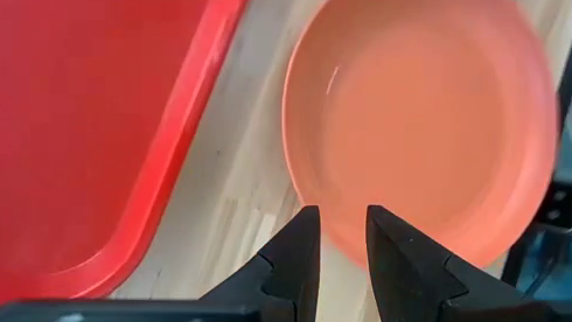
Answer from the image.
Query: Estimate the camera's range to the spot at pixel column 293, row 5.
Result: about 285 mm
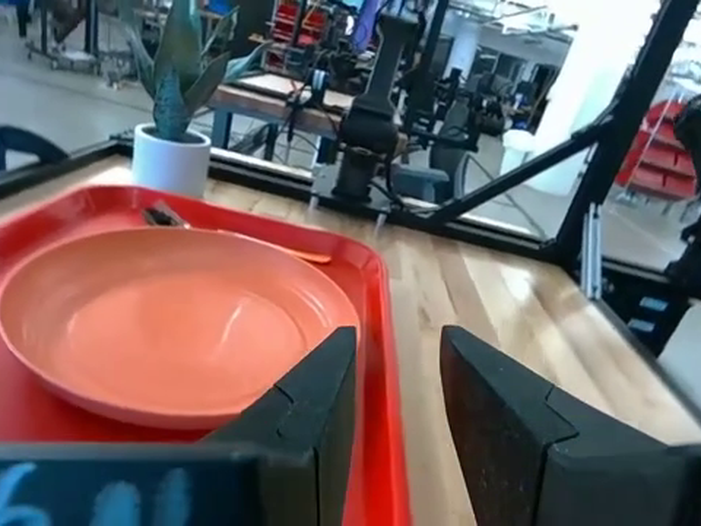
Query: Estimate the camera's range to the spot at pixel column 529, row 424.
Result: about 63 mm
